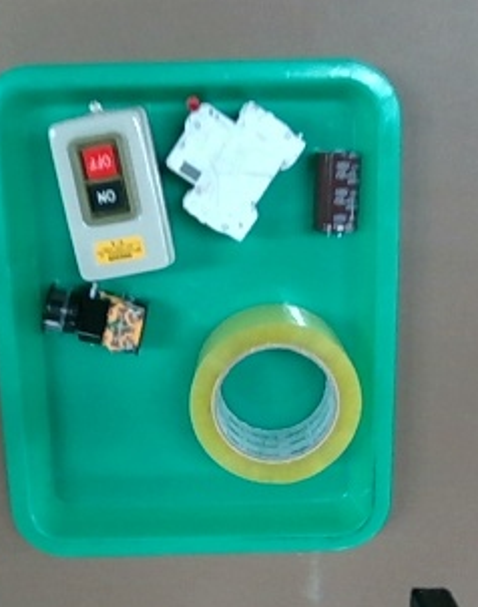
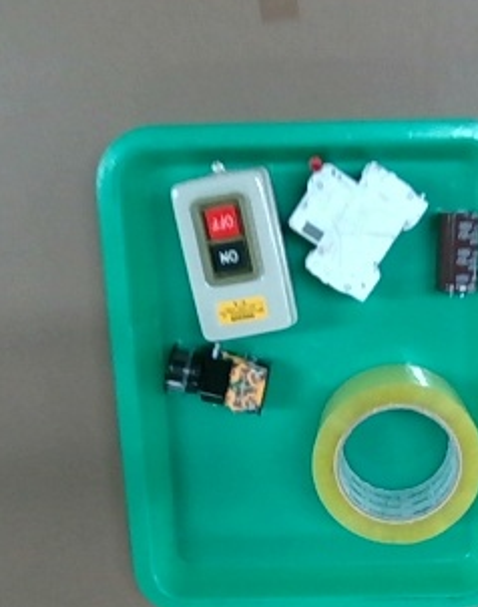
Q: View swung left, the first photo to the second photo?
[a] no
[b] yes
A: b
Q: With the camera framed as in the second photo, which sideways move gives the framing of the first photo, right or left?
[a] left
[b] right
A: b
